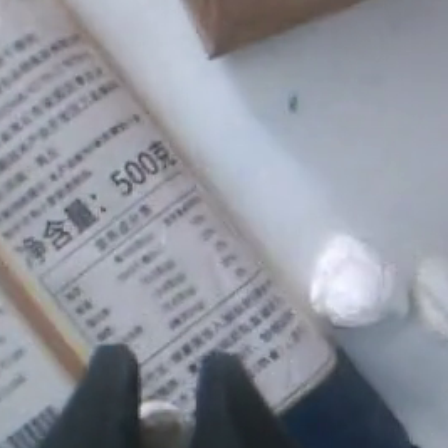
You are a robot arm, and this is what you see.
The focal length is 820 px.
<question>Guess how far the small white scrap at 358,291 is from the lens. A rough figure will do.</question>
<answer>7 inches.</answer>
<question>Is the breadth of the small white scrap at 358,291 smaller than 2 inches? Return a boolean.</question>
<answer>True</answer>
